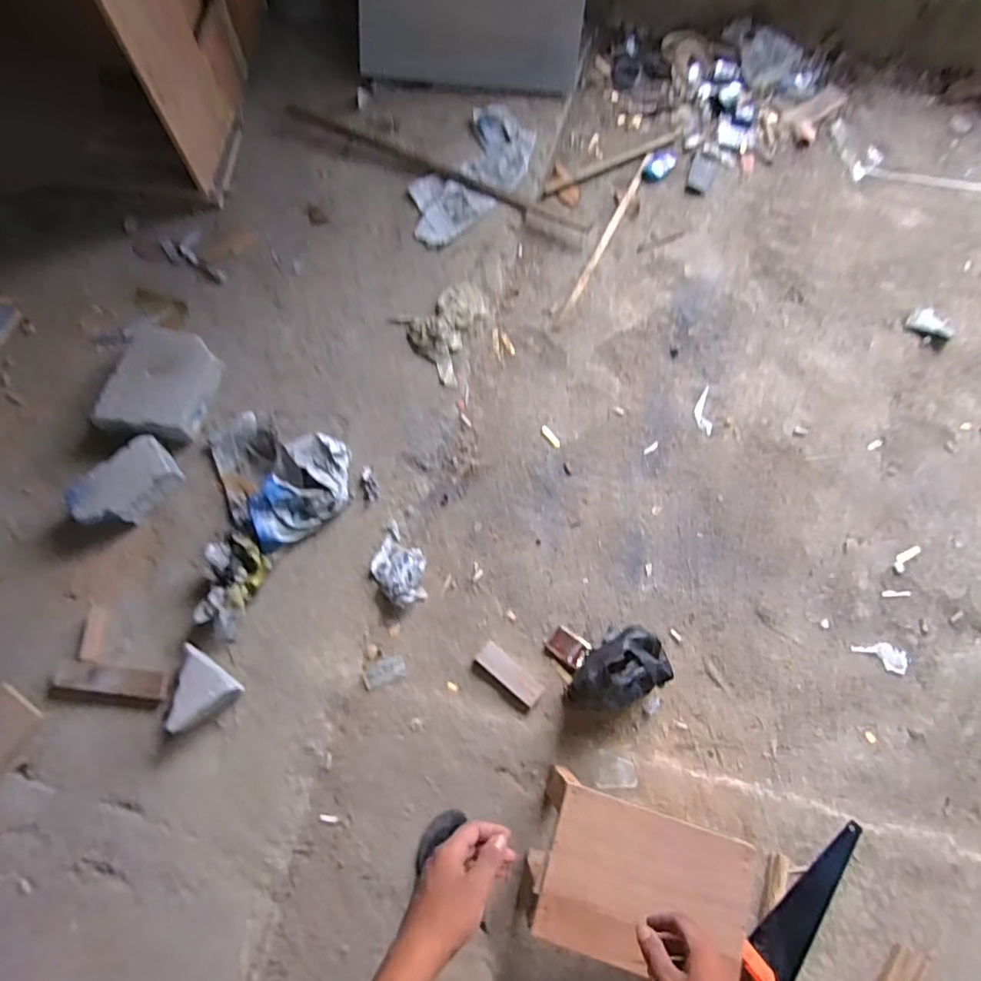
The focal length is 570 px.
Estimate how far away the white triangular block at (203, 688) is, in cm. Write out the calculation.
Edge pixels: (193, 645), (170, 735)
Real size ≈ 18.2 cm
Size in the image = sqrt((193 - 170)^2 + (735 - 645)^2) = 93 px
Depth = focal length * real size / size in the image = 570 * 18.2 / 93 = 111.5 cm
